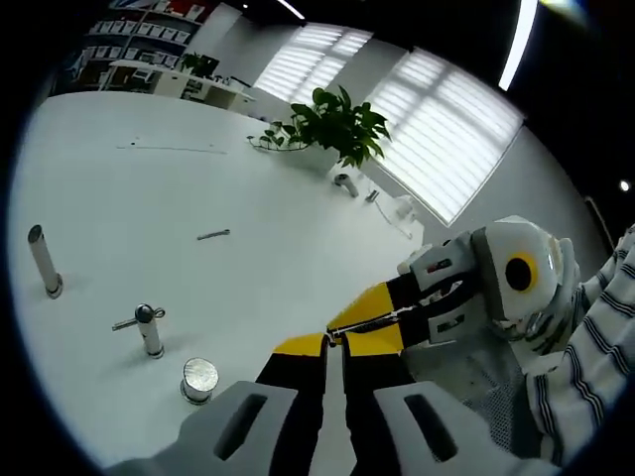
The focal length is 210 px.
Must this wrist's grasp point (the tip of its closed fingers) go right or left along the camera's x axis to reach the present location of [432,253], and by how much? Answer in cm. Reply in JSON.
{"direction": "right", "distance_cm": 7.1}

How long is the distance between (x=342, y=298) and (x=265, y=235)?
0.155 meters

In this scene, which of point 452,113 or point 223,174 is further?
point 452,113

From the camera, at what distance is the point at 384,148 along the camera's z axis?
228.1 centimetres

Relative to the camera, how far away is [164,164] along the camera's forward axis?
26.9cm

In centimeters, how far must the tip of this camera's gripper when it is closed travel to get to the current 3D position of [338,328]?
1.7

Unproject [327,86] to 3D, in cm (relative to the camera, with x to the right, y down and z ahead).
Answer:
(-4.6, -223.4, 241.7)

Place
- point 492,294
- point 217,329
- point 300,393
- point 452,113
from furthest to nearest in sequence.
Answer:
point 452,113 > point 217,329 > point 492,294 > point 300,393

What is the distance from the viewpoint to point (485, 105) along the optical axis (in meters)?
1.592

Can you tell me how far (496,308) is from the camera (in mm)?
117

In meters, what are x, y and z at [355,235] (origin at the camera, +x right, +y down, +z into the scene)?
(0.065, -0.018, 0.552)

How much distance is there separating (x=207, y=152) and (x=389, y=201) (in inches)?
50.24

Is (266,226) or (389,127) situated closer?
(266,226)

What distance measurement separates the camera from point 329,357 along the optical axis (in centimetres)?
21.6

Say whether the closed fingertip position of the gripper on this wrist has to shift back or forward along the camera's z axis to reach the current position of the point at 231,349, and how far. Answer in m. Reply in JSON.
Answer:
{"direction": "forward", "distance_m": 0.041}

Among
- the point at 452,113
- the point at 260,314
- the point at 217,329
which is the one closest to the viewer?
the point at 217,329

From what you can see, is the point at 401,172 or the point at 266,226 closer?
the point at 266,226

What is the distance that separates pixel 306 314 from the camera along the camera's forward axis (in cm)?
24.8

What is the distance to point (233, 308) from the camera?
19.1 centimetres

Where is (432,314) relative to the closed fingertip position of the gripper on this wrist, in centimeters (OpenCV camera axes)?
(6.9, -0.6, 1.8)

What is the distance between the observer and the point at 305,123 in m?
0.702

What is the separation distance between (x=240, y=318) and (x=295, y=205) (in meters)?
0.320

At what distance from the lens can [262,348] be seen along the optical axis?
0.177m

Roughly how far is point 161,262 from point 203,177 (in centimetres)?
21.9

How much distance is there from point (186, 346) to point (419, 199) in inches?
96.11

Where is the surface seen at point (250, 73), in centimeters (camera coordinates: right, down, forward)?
(-164.3, -343.7, 302.0)

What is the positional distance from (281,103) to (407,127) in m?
2.048
